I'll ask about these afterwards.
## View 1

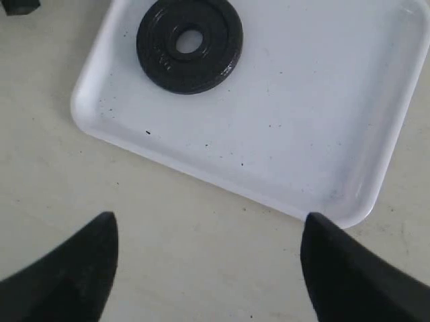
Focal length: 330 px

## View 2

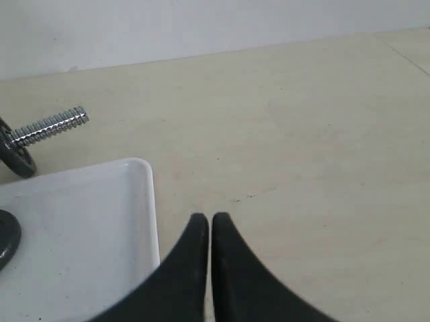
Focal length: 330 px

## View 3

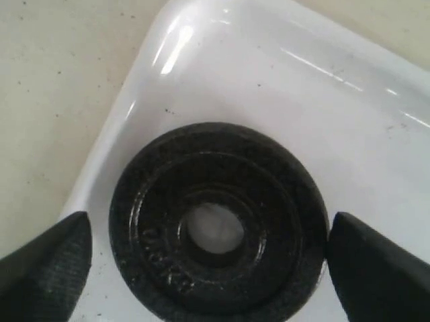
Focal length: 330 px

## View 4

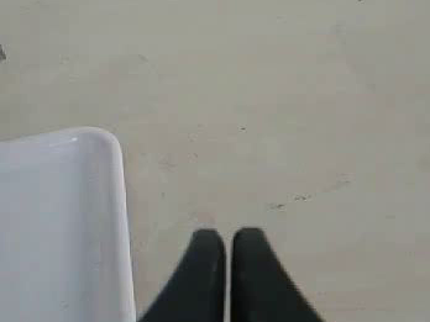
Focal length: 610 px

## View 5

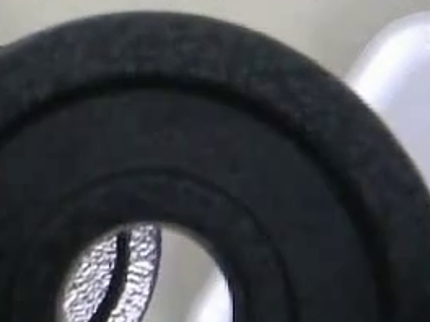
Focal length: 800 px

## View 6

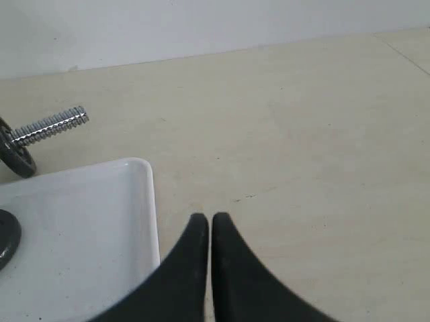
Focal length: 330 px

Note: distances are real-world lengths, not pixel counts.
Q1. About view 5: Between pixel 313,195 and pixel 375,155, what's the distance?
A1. 9 millimeters

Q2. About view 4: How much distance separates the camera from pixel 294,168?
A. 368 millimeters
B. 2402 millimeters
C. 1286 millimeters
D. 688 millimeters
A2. A.

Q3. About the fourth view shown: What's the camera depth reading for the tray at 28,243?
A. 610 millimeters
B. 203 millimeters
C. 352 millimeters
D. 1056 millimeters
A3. C.

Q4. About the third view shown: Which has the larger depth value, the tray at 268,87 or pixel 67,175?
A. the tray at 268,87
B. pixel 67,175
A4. B.

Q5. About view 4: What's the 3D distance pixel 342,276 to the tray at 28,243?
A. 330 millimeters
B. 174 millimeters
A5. B.

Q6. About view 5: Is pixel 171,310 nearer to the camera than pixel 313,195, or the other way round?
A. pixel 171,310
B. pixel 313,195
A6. B.

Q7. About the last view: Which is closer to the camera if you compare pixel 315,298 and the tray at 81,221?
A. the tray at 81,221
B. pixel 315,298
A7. B.

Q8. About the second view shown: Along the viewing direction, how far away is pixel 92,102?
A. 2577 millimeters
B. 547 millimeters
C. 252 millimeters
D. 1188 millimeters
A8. B.

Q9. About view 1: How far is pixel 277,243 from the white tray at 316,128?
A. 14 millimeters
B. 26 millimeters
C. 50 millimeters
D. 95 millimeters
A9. D.

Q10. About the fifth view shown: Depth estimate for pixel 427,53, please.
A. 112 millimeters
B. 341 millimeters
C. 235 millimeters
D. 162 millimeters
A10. B.

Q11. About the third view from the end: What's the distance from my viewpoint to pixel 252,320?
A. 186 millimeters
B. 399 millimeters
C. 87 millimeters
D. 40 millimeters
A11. C.

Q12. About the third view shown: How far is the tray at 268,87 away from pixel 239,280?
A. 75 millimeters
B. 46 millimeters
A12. A.

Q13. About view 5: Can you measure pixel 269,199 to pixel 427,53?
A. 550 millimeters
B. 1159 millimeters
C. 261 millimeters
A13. C.

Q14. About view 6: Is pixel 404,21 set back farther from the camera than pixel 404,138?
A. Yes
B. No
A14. A.

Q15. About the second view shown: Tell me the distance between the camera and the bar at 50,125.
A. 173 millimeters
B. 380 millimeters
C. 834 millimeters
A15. B.

